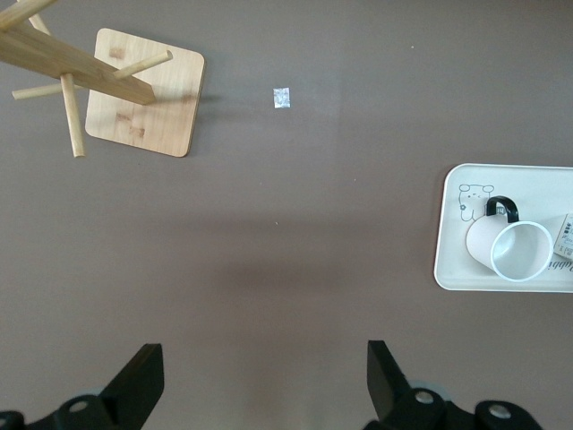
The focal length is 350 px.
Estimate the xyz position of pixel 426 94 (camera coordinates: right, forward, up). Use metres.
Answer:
(0.218, 0.547, 0.197)

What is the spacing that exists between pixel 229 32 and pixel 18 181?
0.412 m

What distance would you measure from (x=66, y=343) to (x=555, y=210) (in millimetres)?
884

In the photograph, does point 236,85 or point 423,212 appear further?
point 423,212

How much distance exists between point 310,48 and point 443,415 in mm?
535

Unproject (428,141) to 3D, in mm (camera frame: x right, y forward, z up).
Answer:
(226, 561, 126)

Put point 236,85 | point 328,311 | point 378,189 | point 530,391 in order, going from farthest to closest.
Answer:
point 530,391 > point 328,311 > point 378,189 > point 236,85

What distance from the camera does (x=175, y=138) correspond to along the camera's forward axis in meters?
0.541

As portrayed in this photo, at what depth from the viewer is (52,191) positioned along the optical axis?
55.8 cm

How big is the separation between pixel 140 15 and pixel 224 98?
171mm

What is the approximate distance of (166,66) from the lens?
20.43 inches

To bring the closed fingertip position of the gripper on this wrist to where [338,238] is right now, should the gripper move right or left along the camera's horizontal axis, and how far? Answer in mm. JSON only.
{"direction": "right", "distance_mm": 94}

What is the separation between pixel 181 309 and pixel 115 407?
518 mm

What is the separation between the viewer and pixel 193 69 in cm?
52.1

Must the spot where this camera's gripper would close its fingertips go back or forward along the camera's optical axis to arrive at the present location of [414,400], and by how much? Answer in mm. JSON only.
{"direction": "back", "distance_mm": 61}

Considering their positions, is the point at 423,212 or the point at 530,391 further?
the point at 530,391

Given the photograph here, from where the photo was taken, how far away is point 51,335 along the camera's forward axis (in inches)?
23.84

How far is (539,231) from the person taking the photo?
0.518m

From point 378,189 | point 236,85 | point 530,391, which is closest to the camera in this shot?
point 236,85

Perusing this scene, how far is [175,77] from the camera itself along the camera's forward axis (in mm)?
523

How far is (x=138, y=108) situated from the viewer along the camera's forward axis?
20.89 inches

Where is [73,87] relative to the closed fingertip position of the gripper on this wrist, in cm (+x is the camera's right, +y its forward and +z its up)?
(-19.3, 16.0, 18.6)

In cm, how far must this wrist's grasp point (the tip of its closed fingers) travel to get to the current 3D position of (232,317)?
46.7

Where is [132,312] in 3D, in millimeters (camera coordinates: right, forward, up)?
(-273, 602, -163)

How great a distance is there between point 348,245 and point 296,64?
302 mm

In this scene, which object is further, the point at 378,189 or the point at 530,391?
the point at 530,391

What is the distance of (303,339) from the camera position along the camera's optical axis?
620 mm
